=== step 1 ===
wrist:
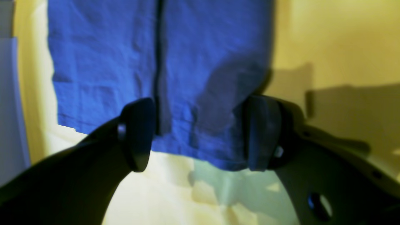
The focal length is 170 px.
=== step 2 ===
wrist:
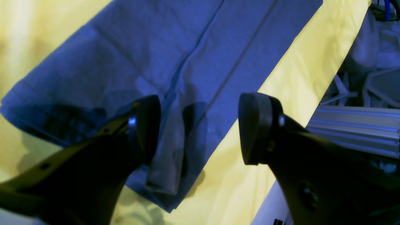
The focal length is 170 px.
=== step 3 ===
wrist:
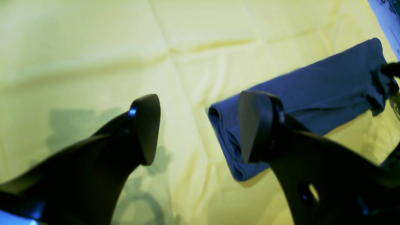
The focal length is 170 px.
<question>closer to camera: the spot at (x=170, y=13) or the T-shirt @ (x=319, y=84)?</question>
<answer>spot at (x=170, y=13)</answer>
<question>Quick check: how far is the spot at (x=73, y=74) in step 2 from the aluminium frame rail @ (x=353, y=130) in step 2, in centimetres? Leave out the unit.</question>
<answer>36.2</answer>
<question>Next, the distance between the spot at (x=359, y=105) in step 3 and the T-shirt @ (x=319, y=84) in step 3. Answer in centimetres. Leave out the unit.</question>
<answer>13.5</answer>
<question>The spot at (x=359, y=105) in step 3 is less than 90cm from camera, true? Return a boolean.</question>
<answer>True</answer>
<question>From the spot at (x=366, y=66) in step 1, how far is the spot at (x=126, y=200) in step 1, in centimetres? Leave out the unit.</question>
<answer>22.7</answer>
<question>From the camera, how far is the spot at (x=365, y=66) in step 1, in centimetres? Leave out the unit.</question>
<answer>8.1</answer>
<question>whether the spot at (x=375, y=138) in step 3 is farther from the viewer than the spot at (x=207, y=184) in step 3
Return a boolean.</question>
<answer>True</answer>
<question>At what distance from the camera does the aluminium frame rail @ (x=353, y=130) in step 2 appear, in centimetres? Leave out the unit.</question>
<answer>26.5</answer>
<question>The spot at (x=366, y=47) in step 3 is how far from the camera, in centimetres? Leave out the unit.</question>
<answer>48.3</answer>
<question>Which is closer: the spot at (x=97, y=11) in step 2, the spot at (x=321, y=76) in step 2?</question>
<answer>spot at (x=97, y=11) in step 2</answer>
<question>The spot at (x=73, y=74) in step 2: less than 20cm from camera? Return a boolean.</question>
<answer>True</answer>
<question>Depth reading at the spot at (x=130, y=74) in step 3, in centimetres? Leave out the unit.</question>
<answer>28.4</answer>
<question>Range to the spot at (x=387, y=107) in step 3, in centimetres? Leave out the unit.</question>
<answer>46.7</answer>
